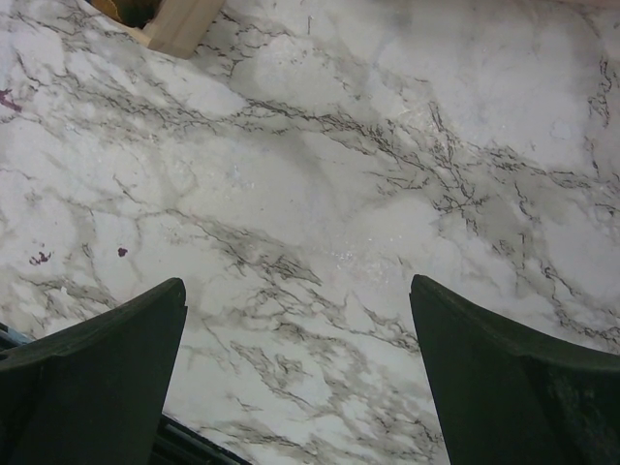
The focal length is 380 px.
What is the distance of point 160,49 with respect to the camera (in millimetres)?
229

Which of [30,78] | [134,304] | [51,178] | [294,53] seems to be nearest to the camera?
[134,304]

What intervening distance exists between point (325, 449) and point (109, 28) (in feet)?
1.284

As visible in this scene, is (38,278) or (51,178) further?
(38,278)

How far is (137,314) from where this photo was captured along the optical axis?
107mm

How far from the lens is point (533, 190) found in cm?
26.1

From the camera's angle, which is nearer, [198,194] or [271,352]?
[198,194]

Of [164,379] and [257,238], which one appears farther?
[257,238]

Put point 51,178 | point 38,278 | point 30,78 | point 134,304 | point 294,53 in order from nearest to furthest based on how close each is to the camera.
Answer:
1. point 134,304
2. point 294,53
3. point 30,78
4. point 51,178
5. point 38,278

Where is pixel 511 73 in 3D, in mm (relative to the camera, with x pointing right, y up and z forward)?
(127, 104, 242)

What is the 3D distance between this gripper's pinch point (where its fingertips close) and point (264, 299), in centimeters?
17.4

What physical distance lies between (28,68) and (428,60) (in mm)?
294

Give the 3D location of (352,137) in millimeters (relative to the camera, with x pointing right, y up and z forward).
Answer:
(28, 68, 267)

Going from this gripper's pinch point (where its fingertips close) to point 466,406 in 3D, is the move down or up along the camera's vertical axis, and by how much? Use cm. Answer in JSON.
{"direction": "down", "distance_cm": 2.4}

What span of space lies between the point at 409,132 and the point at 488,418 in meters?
0.211

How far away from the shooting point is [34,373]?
0.068 meters

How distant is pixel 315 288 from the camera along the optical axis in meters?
0.306

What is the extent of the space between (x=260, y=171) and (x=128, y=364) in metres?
0.200

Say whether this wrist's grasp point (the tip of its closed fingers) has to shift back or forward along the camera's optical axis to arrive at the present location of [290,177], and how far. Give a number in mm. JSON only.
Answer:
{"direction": "forward", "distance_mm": 133}

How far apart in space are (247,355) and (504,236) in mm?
230

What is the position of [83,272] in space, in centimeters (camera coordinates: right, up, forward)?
(-20.3, -3.4, 33.4)

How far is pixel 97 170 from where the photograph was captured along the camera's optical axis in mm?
302

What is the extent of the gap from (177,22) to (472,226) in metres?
0.235

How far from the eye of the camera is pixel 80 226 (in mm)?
320

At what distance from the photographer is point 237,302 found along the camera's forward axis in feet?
1.051

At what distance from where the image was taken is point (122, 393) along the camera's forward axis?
9.8 centimetres

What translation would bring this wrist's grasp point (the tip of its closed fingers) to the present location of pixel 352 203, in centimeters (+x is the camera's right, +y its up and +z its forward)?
(3.5, 4.2, 13.3)
